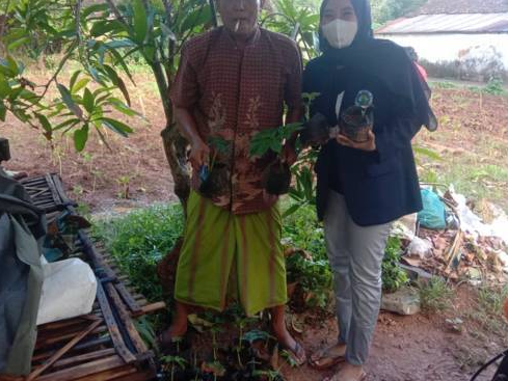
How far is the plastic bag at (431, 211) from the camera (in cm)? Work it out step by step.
Opposite edges: (431, 187), (431, 229)
True size ≈ 30.7 cm
Size in the image = 229 − 187 = 42 px
Focal length ≈ 480 px
Distance = focal length × true size ÷ size in the image = 480 × 30.7 ÷ 42 = 350.9 cm
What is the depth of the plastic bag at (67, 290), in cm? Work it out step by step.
Opposite edges: (42, 257), (42, 324)
True size ≈ 23.8 cm
Size in the image = 324 − 257 = 67 px
Distance = focal length × true size ÷ size in the image = 480 × 23.8 ÷ 67 = 170.5 cm
